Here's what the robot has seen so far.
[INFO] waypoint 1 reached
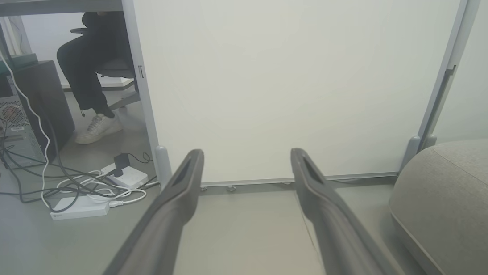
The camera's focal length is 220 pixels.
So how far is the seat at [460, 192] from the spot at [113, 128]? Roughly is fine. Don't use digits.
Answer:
One thousand six hundred twelve millimetres.
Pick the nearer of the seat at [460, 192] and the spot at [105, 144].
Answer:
The seat at [460, 192].
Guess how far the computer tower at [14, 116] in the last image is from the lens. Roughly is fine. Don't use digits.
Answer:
Eight hundred eighty-four millimetres.
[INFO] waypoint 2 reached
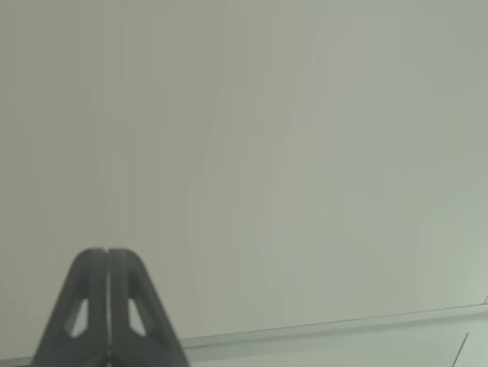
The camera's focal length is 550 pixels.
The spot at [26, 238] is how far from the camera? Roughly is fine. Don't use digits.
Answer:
Seven hundred eleven millimetres.
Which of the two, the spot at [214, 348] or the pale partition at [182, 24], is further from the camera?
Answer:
The spot at [214, 348].
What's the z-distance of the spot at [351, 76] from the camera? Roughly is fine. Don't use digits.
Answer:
Six hundred fifty-five millimetres.
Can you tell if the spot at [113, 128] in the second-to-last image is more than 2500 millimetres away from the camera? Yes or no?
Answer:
No.
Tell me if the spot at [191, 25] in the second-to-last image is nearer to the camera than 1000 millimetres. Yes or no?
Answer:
Yes.
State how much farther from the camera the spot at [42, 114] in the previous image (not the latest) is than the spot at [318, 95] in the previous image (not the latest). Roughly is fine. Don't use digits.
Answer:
Three hundred forty-six millimetres.
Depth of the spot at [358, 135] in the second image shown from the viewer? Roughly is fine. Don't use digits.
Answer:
Seven hundred nine millimetres.
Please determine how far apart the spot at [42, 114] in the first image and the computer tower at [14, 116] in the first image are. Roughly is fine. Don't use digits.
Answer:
One hundred thirty-two millimetres.
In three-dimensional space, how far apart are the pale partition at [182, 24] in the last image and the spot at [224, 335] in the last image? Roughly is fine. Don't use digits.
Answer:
Five hundred twenty-seven millimetres.
